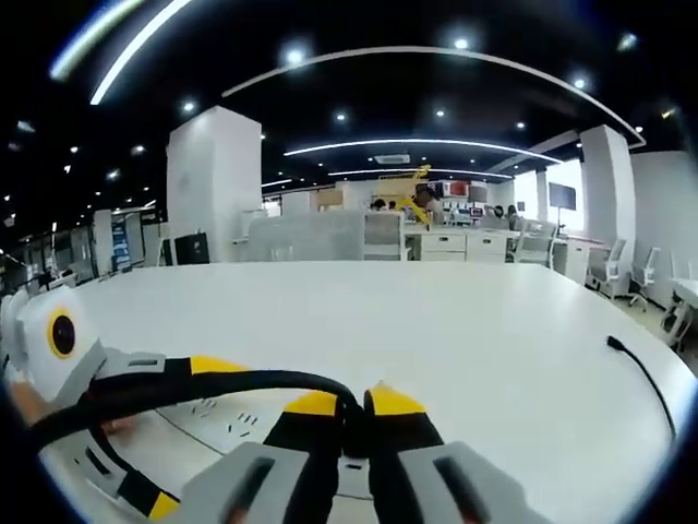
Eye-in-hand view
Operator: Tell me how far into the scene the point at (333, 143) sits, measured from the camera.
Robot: I'd estimate 179.9 inches.
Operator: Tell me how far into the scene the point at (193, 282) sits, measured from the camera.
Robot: I'd estimate 22.4 inches.
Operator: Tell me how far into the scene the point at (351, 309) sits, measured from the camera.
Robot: I'd estimate 13.8 inches.
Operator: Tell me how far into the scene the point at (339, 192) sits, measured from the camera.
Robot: I'd estimate 109.7 inches.
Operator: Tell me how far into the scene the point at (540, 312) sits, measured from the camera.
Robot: I'd estimate 10.8 inches.
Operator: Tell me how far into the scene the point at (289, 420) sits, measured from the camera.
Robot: I'd estimate 3.0 inches.
